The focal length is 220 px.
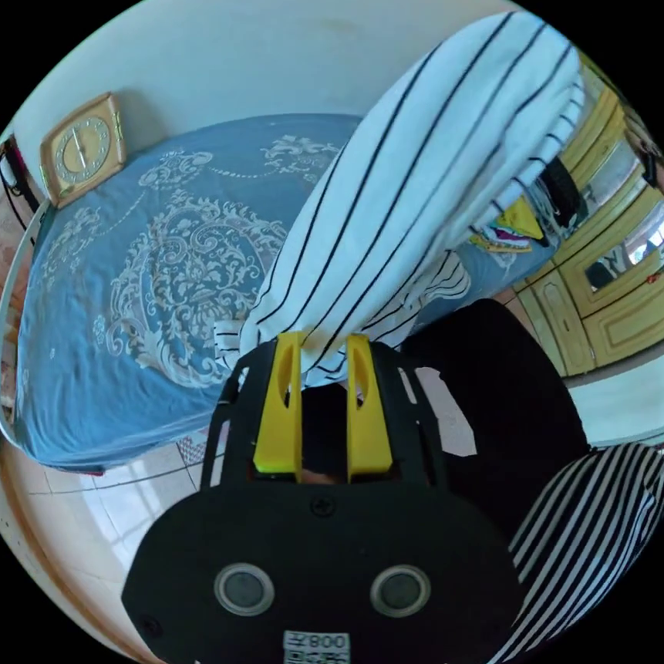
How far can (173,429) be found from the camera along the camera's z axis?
384mm

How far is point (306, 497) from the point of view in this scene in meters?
0.046

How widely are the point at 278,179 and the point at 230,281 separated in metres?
0.421

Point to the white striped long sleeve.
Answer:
(428, 182)

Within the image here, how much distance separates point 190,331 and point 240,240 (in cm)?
25.8

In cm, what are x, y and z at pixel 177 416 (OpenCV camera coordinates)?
(-33.1, 17.8, 37.0)

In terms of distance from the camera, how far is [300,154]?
688mm

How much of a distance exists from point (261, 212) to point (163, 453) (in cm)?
125.9

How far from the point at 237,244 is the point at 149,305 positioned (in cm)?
26.5

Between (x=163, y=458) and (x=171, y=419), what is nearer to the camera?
(x=171, y=419)

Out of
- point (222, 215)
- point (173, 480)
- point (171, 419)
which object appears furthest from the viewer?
point (173, 480)

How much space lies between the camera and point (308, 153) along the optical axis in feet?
2.298

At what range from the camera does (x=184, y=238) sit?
0.474 metres

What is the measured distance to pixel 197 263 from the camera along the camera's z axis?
456 mm

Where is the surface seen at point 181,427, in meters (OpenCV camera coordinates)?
(-0.349, 0.218, 0.398)

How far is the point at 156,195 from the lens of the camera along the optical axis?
0.516 metres

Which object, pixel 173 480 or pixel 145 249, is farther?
pixel 173 480

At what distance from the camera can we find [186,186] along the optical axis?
546mm
